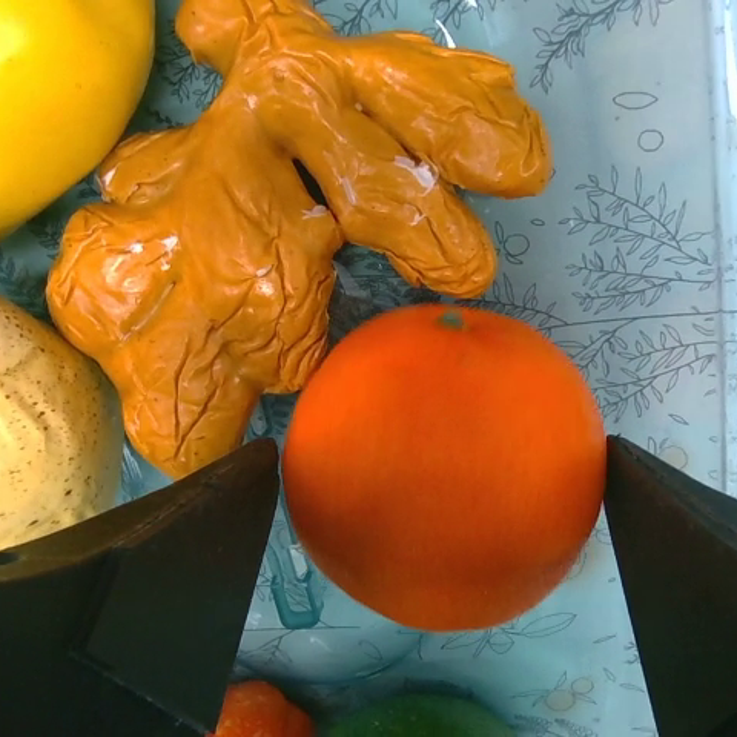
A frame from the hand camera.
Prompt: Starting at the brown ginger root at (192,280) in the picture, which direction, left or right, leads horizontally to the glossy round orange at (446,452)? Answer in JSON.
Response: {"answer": "right"}

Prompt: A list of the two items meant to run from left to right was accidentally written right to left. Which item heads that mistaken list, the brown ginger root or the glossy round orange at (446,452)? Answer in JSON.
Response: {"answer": "the glossy round orange"}

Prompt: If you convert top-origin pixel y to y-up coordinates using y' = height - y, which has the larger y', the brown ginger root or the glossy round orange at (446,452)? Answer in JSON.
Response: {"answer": "the brown ginger root"}

